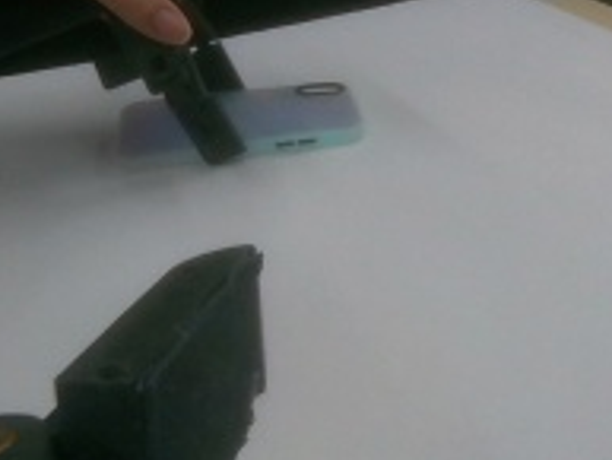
the depth at the phone at pixel column 274, row 125? Use millimetres.
about 435 millimetres

the depth at the point at column 378, row 391? Use millimetres.
about 261 millimetres

the depth at the point at column 122, row 372? Use millimetres.
about 69 millimetres

the depth at the point at column 274, row 68? Use millimetres.
about 534 millimetres

the depth at the point at column 527, row 74? Use millimetres.
about 488 millimetres

the depth at the point at column 426, row 201? Use millimetres.
about 365 millimetres

Say the depth of the point at column 106, row 369. Use millimetres.
about 70 millimetres

